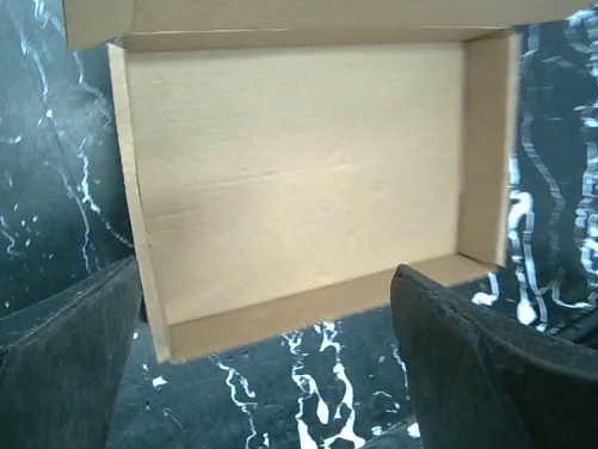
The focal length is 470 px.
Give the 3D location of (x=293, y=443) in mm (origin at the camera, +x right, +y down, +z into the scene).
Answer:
(-4, 127, 273)

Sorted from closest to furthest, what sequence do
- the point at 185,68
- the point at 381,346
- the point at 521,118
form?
the point at 185,68
the point at 381,346
the point at 521,118

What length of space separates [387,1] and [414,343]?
0.133 m

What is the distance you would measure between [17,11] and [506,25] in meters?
0.231

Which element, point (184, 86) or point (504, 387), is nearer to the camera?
point (504, 387)

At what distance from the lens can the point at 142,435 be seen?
0.774 ft

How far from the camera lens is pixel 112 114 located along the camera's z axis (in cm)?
21.3

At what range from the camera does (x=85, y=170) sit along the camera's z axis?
211mm

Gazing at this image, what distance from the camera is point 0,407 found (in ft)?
0.235

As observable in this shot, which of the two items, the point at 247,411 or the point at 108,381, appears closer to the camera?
the point at 108,381

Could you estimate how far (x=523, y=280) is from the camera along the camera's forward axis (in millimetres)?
334

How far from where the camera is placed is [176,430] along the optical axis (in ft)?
0.798

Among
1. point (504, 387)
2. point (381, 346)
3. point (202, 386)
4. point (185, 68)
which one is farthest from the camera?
point (381, 346)

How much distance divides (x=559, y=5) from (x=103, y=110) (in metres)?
0.221

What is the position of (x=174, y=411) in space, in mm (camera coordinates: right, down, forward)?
(-65, 98, 242)

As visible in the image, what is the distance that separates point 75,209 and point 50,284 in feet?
0.121

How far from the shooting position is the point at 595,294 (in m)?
0.367

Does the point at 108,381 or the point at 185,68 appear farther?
the point at 185,68

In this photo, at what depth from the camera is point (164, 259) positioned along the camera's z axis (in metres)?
0.220

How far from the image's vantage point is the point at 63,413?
9.4 cm

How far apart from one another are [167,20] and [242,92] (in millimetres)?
65

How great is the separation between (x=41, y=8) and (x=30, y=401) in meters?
0.184

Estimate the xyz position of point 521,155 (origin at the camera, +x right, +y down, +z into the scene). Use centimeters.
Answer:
(14.8, -4.6, 32.1)
